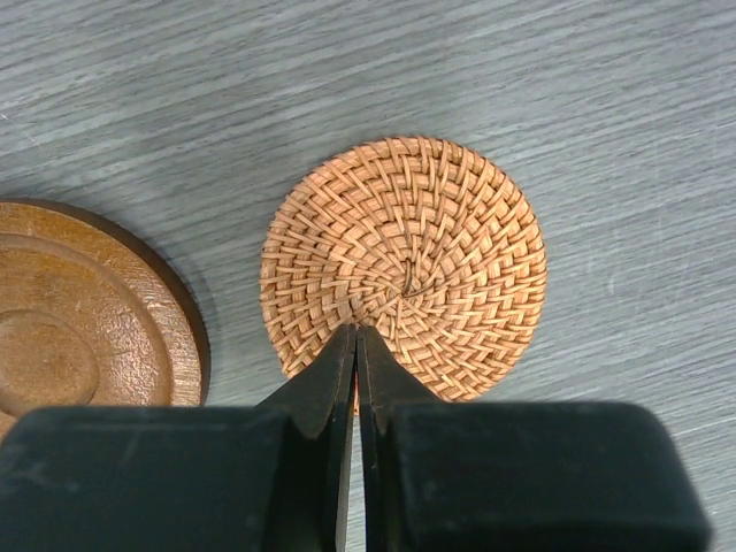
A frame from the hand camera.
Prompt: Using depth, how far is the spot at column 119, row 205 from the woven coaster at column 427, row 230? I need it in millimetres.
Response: 97 mm

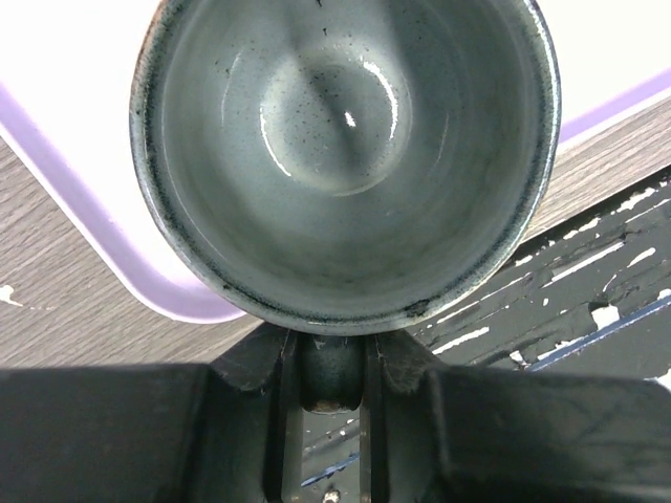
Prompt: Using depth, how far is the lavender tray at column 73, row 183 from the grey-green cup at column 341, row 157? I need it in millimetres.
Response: 107 mm

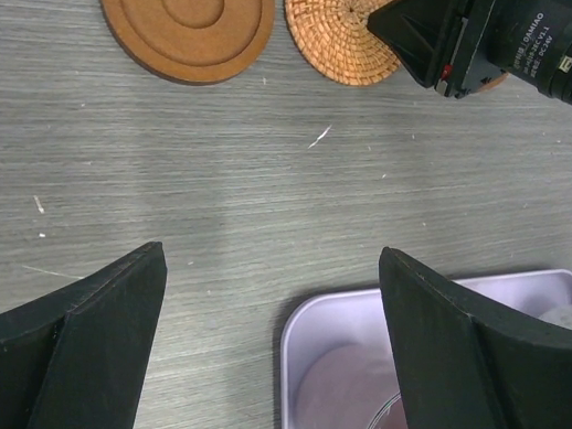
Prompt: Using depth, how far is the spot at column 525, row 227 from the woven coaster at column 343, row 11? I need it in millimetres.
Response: 251 mm

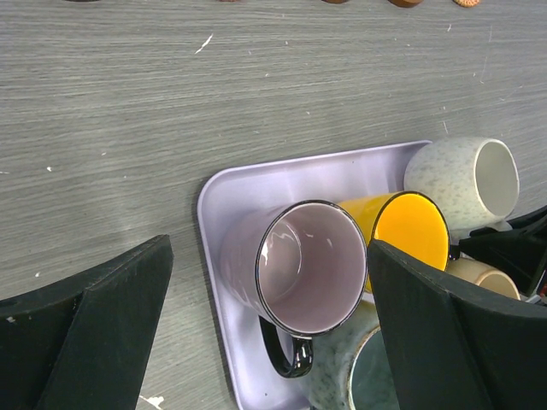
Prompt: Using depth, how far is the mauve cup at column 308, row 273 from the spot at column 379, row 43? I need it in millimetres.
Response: 275 mm

